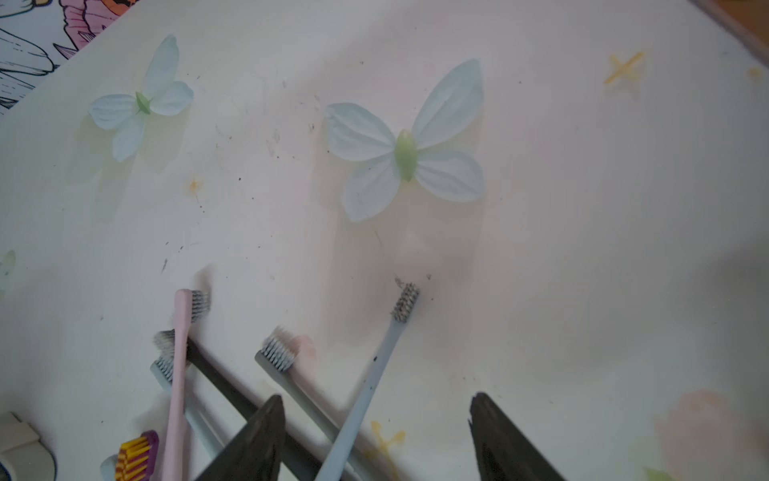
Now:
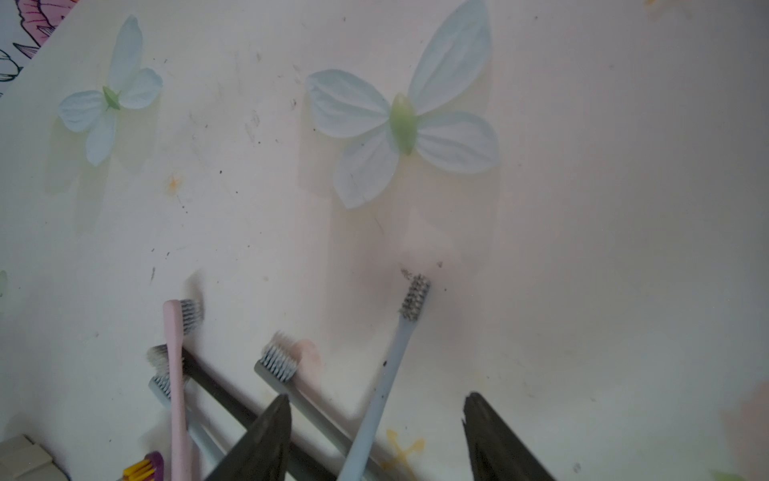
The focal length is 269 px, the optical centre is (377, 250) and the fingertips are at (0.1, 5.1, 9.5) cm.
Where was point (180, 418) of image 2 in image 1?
[179, 400]
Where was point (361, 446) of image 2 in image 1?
[346, 436]
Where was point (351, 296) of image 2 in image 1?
[348, 298]
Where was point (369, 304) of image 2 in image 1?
[365, 307]
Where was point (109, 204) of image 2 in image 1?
[129, 197]
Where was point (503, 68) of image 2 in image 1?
[491, 119]
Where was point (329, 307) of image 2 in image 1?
[328, 307]
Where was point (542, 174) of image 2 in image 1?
[519, 208]
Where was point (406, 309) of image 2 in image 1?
[397, 311]
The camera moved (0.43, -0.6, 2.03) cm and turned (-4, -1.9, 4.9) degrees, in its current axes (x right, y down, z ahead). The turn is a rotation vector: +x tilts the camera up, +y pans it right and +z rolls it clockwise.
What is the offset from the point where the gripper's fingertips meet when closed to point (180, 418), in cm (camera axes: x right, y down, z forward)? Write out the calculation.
Match in image 1: (179, 400)
Lens distortion: small
Without the rotation = (179, 400) rotated by (4, 1.9, -4.9) degrees = (211, 388)
Parallax in x = 211 - 180 = 31 px
Pixels from centre = 211 - 377 = -166 px
Depth = (focal length * move right - pixels from centre * move ahead) / parallax = (269 * 0.43 - (-166) * 2.03) / 31 = (115.67 - (-336.98)) / 31 = 452.65 / 31 = 14.6 cm
Right of the camera ≈ -10.7 cm
Down from the camera ≈ 8.5 cm
Offset = (right, down, depth) - fingertips = (-10.7, 8.5, 14.6) - (0.1, 5.1, 9.5) = (-10.8, 3.4, 5.1) cm
Between the fingers? no
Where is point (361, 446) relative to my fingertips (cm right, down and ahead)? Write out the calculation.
Match in image 1: (346, 436)
Lens distortion: small
Without the rotation = (346, 436) rotated by (4, 1.9, -4.9) degrees = (371, 411)
Parallax in y = 411 - 446 = -35 px
Pixels from centre = 411 - 250 = 161 px
Depth = (focal length * move down - pixels from centre * move ahead) / parallax = (269 * (-0.6) - 161 * 2.03) / (-35) = (-161.4 - 326.83) / (-35) = -488.23 / (-35) = 13.9 cm
Right of the camera ≈ -0.8 cm
Down from the camera ≈ 9.4 cm
Offset = (right, down, depth) - fingertips = (-0.8, 9.4, 13.9) - (0.1, 5.1, 9.5) = (-0.9, 4.3, 4.4) cm
Between the fingers? no
